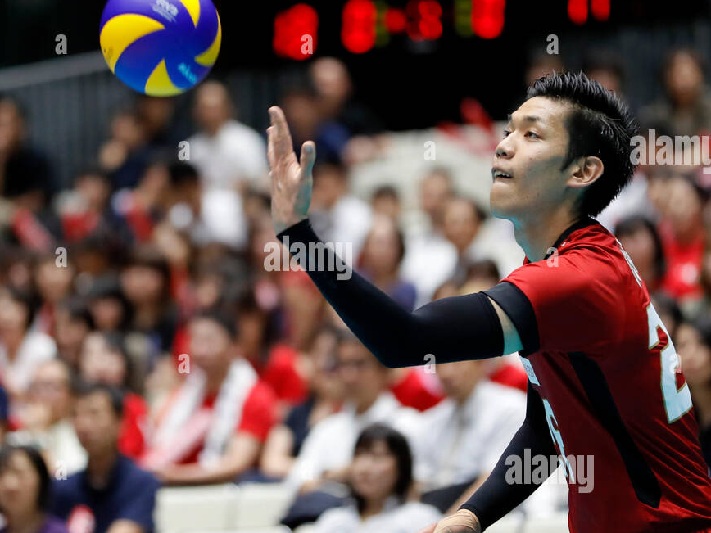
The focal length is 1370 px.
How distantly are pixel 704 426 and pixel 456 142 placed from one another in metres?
6.45

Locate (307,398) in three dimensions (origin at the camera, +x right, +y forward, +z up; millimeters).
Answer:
(-308, 8814, -849)

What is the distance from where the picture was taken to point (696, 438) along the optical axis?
3.69m

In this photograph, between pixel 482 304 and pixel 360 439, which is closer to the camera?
pixel 482 304

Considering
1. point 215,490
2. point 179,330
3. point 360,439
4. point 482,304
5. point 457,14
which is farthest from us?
point 457,14

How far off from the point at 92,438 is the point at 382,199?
421 cm

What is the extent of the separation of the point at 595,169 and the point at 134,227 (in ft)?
27.8

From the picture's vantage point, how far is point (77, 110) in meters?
14.5

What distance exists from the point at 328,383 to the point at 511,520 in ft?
8.25

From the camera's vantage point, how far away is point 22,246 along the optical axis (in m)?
12.1

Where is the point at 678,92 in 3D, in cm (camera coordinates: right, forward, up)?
(247, 1062, 133)

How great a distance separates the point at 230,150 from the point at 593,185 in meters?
8.53

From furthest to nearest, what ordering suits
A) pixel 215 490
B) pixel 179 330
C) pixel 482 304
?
pixel 179 330
pixel 215 490
pixel 482 304

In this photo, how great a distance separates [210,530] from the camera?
7684mm

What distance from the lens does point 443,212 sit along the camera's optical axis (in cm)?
1033

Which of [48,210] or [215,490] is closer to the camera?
[215,490]

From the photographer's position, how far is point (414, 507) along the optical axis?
624cm

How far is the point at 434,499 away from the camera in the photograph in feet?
20.8

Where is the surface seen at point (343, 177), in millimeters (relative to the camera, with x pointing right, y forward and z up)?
(-100, 11546, 749)

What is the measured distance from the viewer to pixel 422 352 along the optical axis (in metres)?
3.21

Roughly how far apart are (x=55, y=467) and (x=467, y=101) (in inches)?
243

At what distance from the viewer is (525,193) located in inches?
146

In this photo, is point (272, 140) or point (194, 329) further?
point (194, 329)
